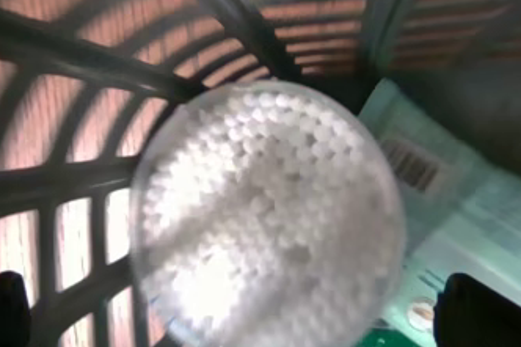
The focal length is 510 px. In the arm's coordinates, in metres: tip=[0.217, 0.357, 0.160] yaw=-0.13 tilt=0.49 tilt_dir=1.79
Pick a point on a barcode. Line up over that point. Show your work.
Barcode: at (415, 167)
Where the gripper would land: (257, 241)
Gap right in the picture ≈ 0.054 m
Gap up in the picture ≈ 0.016 m
Picture right, in the arm's axes = (cos(yaw), sin(yaw)) = (cos(-0.13), sin(-0.13)) = (0.992, -0.130)
Picture up, in the arm's axes = (-sin(yaw), cos(yaw)) = (0.130, 0.992)
Move = gap right · picture right + gap up · picture up = 0.054 · (0.992, -0.130) + 0.016 · (0.130, 0.992) = (0.056, 0.009) m
Goal = tip + move = (0.217, 0.357) + (0.056, 0.009) = (0.273, 0.366) m
Length of the move = √(0.056² + 0.009²) = 0.057 m
Already lined up (within 0.02 m)? 0.057 ≥ 0.02, so no
